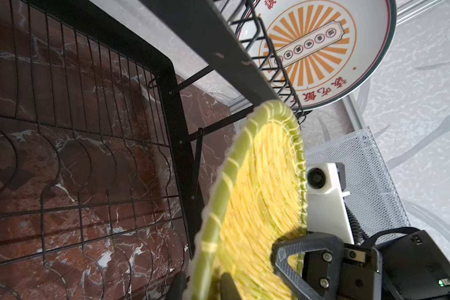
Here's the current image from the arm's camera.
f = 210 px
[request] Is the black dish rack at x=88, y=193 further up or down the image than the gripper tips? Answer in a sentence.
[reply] In the image, the black dish rack at x=88, y=193 appears further up.
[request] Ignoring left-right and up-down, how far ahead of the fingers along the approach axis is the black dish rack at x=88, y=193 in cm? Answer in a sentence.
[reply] The along-axis distance from the fingertips to the black dish rack at x=88, y=193 works out to 16.4 cm.
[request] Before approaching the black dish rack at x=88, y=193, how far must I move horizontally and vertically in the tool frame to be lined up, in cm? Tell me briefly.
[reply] Shift 15.3 cm to the left and 6.5 cm down.
